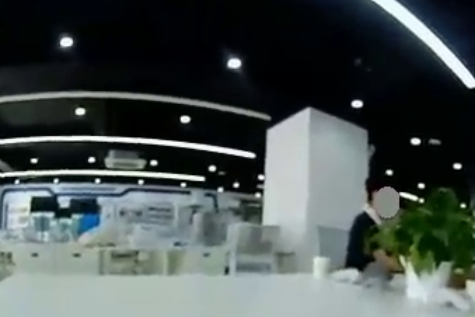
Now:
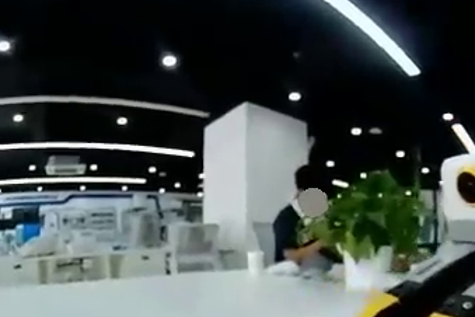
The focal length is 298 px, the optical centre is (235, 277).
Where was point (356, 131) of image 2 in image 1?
[416, 141]
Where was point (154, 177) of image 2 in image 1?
[214, 176]
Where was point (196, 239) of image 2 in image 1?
[255, 239]
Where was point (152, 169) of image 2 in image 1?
[212, 167]
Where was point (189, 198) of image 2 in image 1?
[248, 198]
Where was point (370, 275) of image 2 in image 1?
[429, 288]
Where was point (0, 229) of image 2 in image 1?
[56, 217]
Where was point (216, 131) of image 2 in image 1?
[278, 134]
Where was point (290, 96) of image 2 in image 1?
[352, 103]
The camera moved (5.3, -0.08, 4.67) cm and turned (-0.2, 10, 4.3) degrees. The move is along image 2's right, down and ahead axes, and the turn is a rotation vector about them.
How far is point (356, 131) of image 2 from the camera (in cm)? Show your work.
In image 1: (416, 141)
Lens distortion: too large to triangulate
Depth ≈ 401.4 cm
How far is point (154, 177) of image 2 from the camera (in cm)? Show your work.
In image 1: (214, 176)
Lens distortion: too large to triangulate
Depth ≈ 583.5 cm
